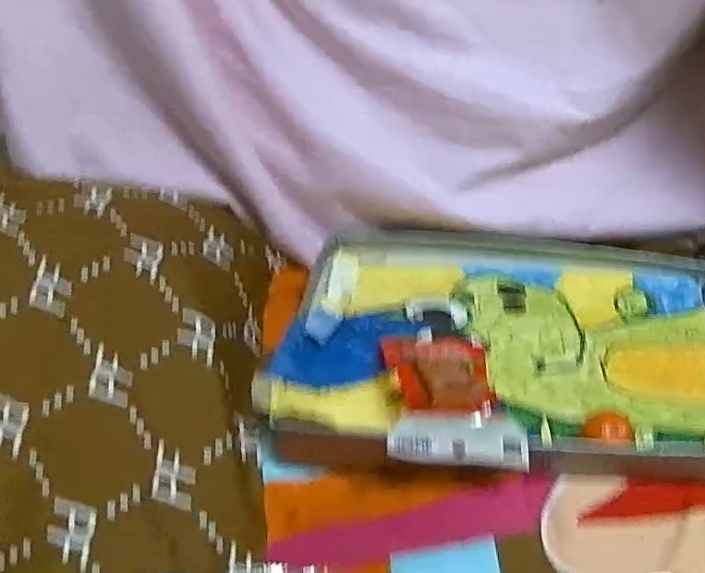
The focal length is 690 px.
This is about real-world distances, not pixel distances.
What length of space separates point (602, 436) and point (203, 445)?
24.5 cm

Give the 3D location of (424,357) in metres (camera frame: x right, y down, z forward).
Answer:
(0.049, 0.048, 0.466)

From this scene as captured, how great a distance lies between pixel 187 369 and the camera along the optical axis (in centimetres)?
43.1

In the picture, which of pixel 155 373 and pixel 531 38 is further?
pixel 531 38

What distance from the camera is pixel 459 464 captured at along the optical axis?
0.417m

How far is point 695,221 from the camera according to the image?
62.0cm

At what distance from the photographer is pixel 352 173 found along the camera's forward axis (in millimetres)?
580

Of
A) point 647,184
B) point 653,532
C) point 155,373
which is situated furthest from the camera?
point 647,184

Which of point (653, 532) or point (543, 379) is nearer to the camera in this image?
point (653, 532)

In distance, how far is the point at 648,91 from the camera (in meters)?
0.612

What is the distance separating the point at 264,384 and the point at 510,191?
0.310m

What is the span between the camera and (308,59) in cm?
57.4

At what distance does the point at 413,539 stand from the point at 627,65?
48.6 cm

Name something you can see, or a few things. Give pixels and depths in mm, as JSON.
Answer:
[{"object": "pink sheet", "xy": [319, 4], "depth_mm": 565}]

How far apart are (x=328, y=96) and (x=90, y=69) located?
206mm

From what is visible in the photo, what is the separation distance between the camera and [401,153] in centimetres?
58.9

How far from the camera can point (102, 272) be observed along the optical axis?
0.443 metres

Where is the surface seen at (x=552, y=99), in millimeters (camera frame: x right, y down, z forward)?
(177, -177, 595)
